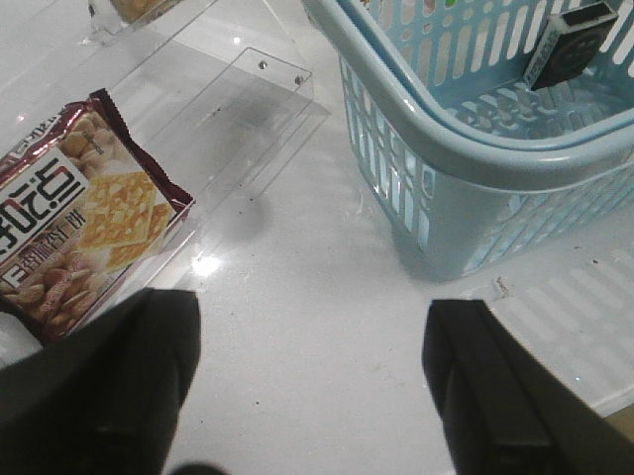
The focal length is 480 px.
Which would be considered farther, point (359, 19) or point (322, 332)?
point (322, 332)

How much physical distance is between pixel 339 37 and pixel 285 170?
0.192m

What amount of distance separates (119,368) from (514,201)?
8.98 inches

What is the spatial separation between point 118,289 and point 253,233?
0.111 m

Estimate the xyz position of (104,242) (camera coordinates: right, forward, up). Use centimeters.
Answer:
(-15.0, 34.3, -1.9)

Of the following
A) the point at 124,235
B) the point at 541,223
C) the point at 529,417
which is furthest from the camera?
the point at 124,235

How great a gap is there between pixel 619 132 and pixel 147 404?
216 mm

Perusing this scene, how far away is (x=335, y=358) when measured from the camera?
1.131 ft

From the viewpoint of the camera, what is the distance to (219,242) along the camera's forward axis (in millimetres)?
402

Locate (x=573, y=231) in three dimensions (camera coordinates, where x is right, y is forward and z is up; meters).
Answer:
(0.199, 0.382, -0.012)

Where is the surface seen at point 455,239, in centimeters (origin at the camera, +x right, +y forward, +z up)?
(8.6, 30.6, -1.5)

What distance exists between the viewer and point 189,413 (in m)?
0.329

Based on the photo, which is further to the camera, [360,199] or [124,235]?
[360,199]

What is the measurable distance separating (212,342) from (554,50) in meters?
0.368

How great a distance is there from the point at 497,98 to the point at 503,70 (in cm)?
2.7

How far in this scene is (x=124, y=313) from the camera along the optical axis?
0.315ft

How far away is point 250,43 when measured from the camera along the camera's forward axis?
0.542m

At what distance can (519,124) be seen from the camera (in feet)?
1.455

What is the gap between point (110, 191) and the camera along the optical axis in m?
0.337

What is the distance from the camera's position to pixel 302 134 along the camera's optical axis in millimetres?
463

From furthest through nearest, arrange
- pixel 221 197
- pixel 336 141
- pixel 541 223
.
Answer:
pixel 336 141, pixel 221 197, pixel 541 223

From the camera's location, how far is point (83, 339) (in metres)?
0.085

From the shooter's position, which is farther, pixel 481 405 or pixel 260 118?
pixel 260 118
